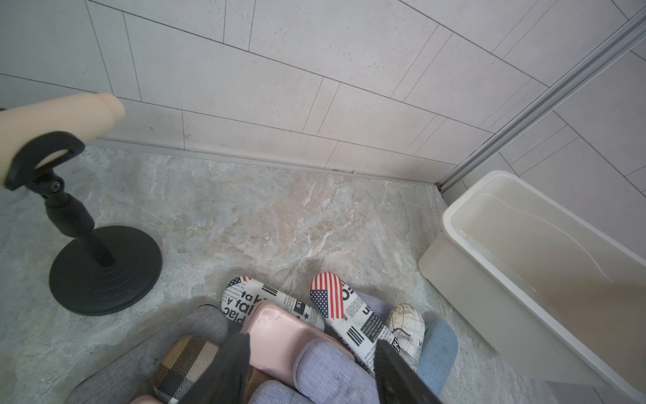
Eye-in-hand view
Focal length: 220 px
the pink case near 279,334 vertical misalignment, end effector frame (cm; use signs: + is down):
17.2
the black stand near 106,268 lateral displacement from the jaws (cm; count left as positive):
26.3
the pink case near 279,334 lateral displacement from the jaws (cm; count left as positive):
4.4
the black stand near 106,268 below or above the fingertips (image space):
above
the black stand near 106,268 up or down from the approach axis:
down
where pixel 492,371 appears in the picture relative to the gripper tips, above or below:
below
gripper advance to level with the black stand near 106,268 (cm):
16.2
